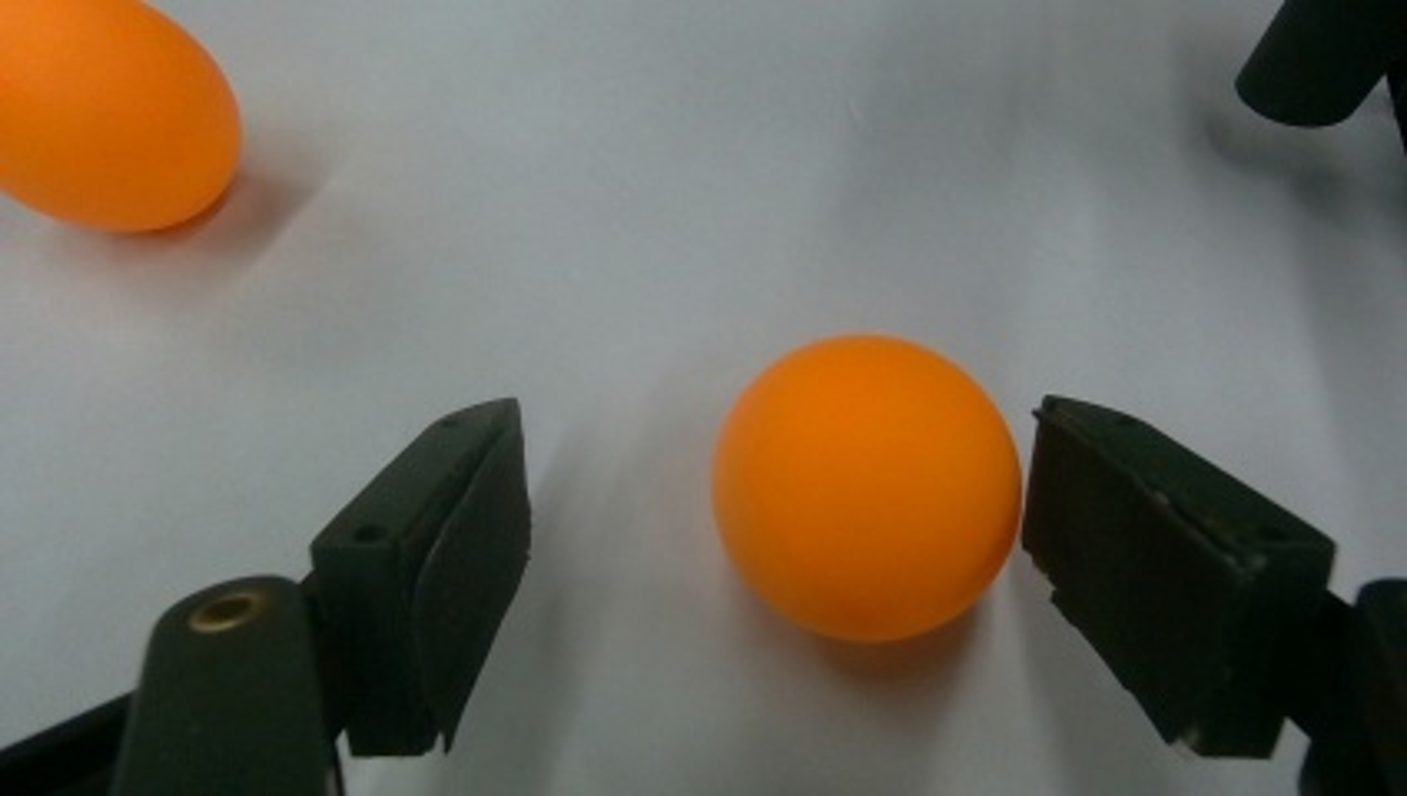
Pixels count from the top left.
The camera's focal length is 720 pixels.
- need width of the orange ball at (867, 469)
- about 3.8 centimetres
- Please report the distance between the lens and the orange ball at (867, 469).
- about 8.1 centimetres
